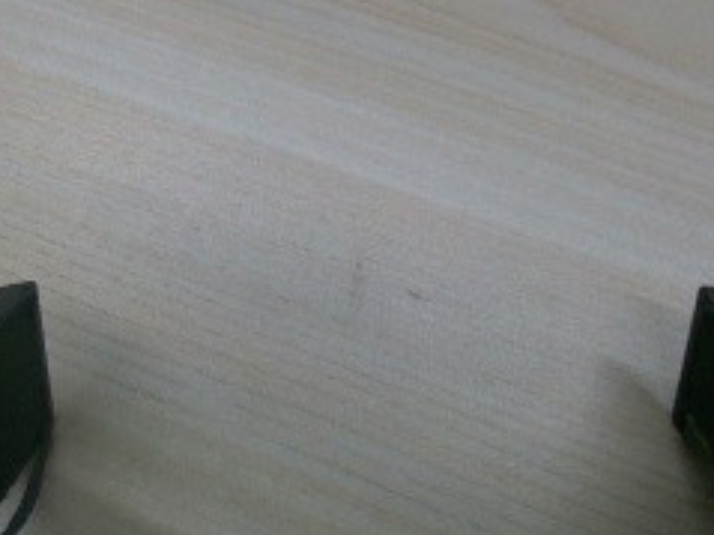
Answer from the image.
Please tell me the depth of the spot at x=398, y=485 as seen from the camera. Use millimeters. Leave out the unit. 95
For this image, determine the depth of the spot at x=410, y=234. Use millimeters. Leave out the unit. 114
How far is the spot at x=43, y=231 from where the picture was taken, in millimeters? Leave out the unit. 109
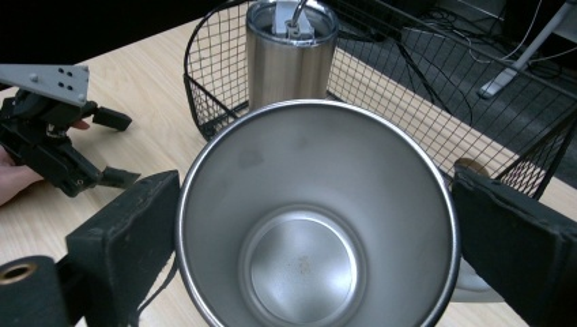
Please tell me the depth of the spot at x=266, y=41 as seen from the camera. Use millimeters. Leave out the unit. 251
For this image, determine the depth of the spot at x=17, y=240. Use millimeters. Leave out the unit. 304
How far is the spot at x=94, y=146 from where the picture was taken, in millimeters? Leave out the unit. 384
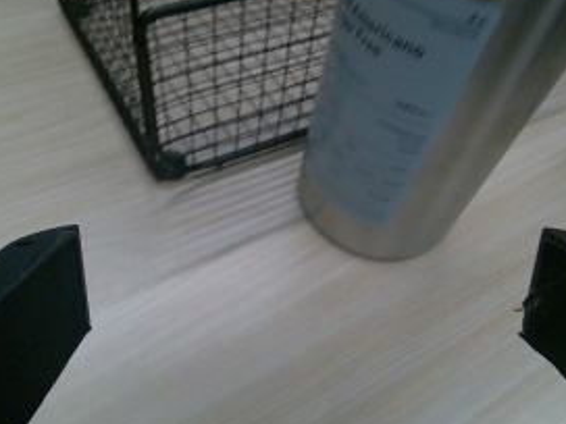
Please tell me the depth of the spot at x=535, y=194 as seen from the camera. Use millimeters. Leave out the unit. 277
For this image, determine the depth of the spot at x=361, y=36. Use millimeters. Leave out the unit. 169
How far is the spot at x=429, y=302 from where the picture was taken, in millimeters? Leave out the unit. 223
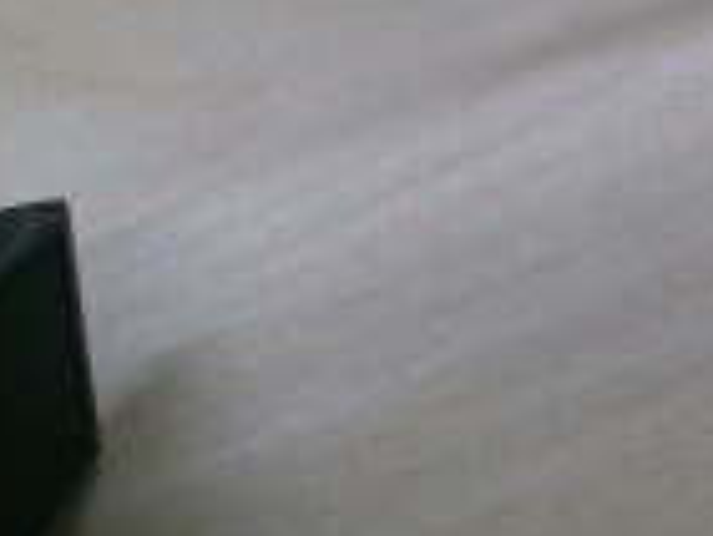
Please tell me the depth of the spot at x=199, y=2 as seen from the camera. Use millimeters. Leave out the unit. 124
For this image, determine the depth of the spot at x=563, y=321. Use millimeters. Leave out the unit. 103
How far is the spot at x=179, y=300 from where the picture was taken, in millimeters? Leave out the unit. 110
